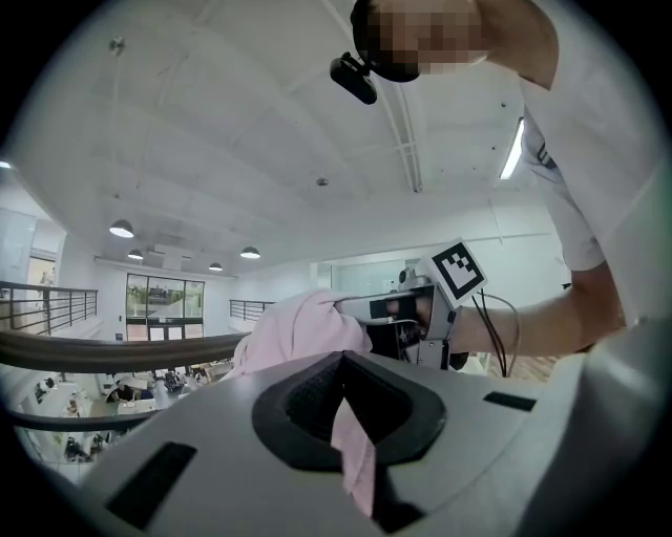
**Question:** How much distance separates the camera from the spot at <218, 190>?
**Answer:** Around 2.94 m

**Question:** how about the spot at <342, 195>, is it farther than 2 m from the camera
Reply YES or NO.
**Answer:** YES

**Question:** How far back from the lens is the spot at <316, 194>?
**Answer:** Around 3.55 m

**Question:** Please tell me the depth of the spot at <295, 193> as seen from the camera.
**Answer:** Around 3.47 m

